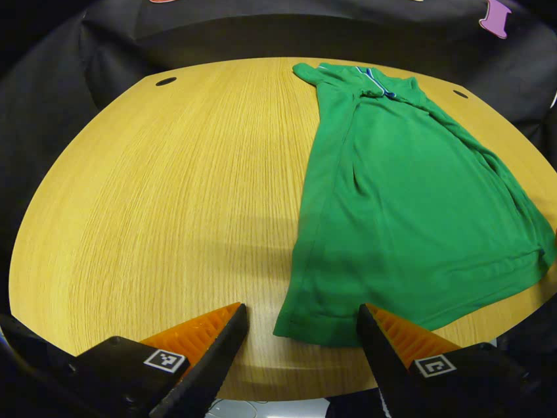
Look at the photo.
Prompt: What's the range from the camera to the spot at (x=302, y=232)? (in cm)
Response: 15.4 centimeters

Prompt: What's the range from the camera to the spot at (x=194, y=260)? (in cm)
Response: 14.8 centimeters

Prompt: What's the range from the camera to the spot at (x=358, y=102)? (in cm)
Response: 24.8 centimeters

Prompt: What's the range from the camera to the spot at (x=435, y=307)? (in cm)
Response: 11.1 centimeters

